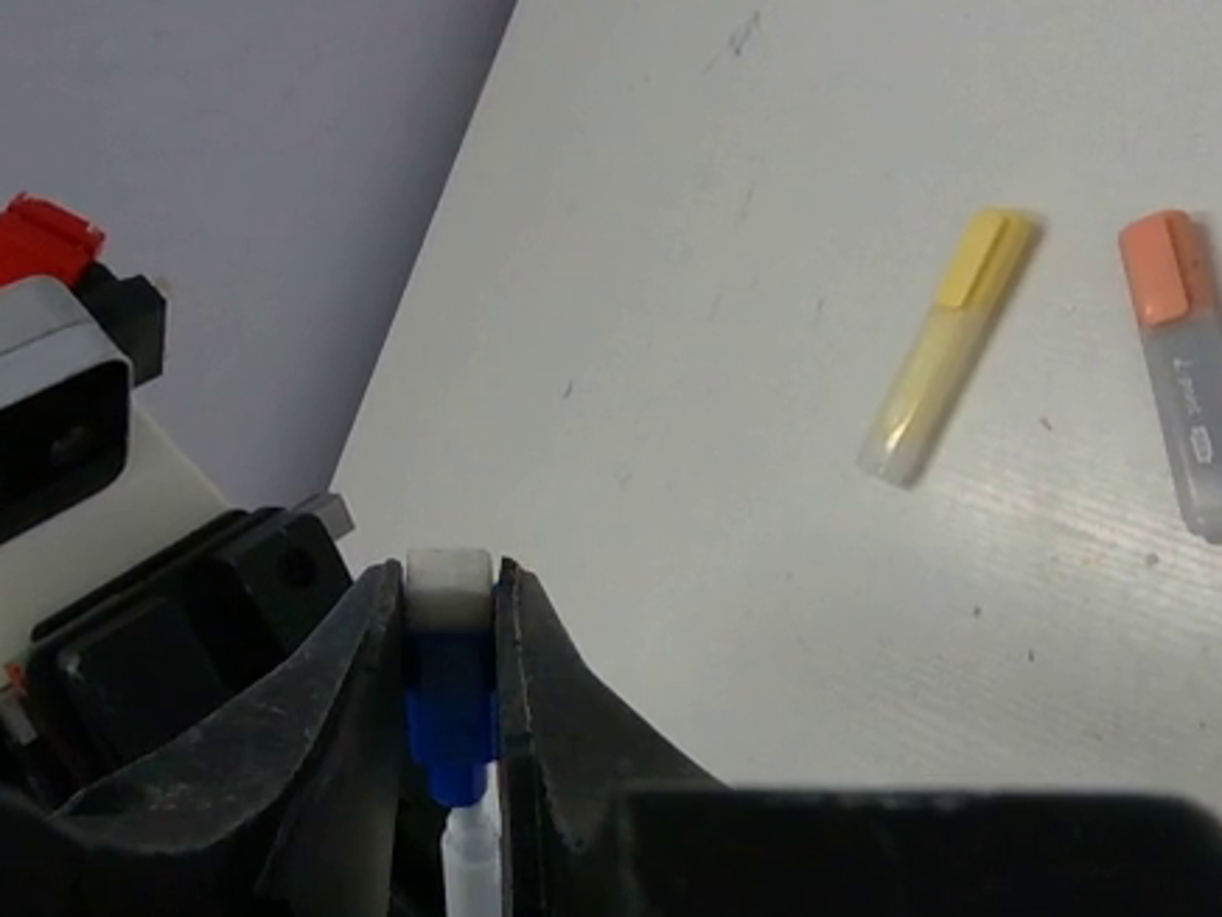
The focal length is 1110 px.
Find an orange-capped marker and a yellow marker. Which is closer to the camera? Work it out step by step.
Orange-capped marker: at (1212, 450), depth ≈ 35.9 cm
Yellow marker: at (1001, 236), depth ≈ 43.4 cm
Comparison: 35.9 < 43.4
Closer: orange-capped marker
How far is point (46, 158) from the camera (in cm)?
70.0
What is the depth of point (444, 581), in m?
0.14
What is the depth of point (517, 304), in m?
0.70
